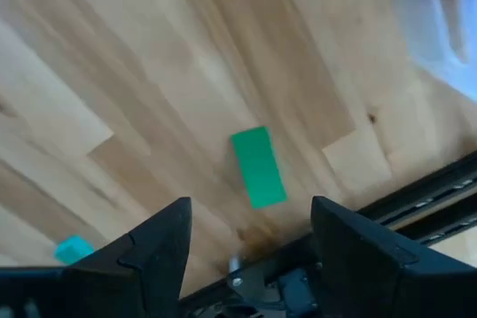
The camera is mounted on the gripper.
### What's the flat green wooden block's width?
approx. 31 millimetres

### Can you tell how far the flat green wooden block is from the camera?
approx. 256 millimetres

